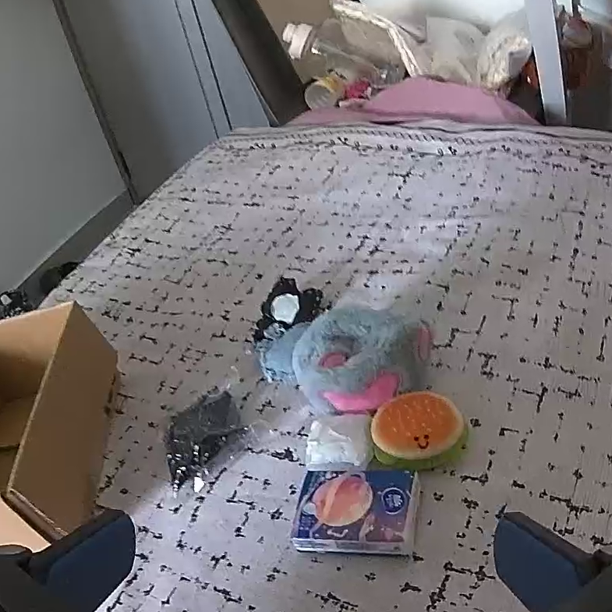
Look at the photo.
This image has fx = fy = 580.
Input: In comparison to the grey patterned cover seen at (493, 236), how is the blue tissue pack seen at (359, 513) placed relative to the camera: farther or closer?
Output: closer
Input: Could you work out how the white packet seen at (337, 444) must move to reach the burger plush seen at (419, 431), in terms of the camera's left/right, up/down and forward/back? Answer in m.
Output: 0.051m right, 0.010m up, 0.013m back
Input: Is the blue tissue pack seen at (359, 513) narrow enough to fit in the gripper, which opens to 0.04m? True or false?
Output: false
Input: For a robot that picked up the grey patterned cover seen at (493, 236), which way would it carry it to reach the white packet seen at (337, 444), left or right in the frame?
Output: left
Input: To reach the blue fluffy plush seen at (361, 357), does the grey patterned cover seen at (493, 236) need to go left or right, judging by the image?
Output: left
Input: Is a finger opening of 0.06m wide enough for the white packet seen at (337, 444)? True or false?
Output: true
Input: To get the grey patterned cover seen at (493, 236) over to the blue tissue pack seen at (359, 513), would it have to go right or left in the image?
Output: left
Input: Is the blue tissue pack seen at (359, 513) down or up from the blue fluffy plush seen at (361, 357), going by the image?
Output: down
